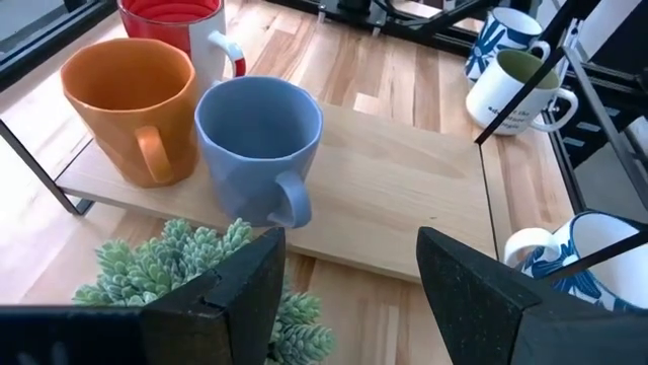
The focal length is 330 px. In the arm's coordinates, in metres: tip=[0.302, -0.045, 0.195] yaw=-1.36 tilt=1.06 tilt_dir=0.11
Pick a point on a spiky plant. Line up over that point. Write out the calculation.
Spiky plant: at (192, 258)
Spot straight below the gripper: (314, 329)
Error right in the picture ≈ -0.072 m
Error up in the picture ≈ 0.032 m
Picture right, in the arm's axes = (cos(yaw), sin(yaw)) = (cos(-1.36), sin(-1.36)) = (0.209, -0.978)
Picture up, in the arm's axes = (-sin(yaw), cos(yaw)) = (0.978, 0.209)
Move = error right × picture right + error up × picture up = -0.072 × (0.209, -0.978) + 0.032 × (0.978, 0.209) = (0.016, 0.077) m
Target = tip + move = (0.302, -0.045) + (0.016, 0.077) = (0.318, 0.032) m
Distance to move = √(0.016² + 0.077²) = 0.079 m
Lined up already (within 0.02 m)? 0.079 ≥ 0.02, so no
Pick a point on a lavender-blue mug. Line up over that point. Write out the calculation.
Lavender-blue mug: at (257, 142)
Spot straight below the gripper: (314, 329)
Error right in the picture ≈ -0.053 m
Error up in the picture ≈ 0.164 m
Picture right, in the arm's axes = (cos(yaw), sin(yaw)) = (cos(-1.36), sin(-1.36)) = (0.209, -0.978)
Picture up, in the arm's axes = (-sin(yaw), cos(yaw)) = (0.978, 0.209)
Move = error right × picture right + error up × picture up = -0.053 × (0.209, -0.978) + 0.164 × (0.978, 0.209) = (0.149, 0.086) m
Target = tip + move = (0.302, -0.045) + (0.149, 0.086) = (0.451, 0.041) m
Distance to move = √(0.149² + 0.086²) = 0.172 m
Lined up already (within 0.02 m)? 0.172 ≥ 0.02, so no
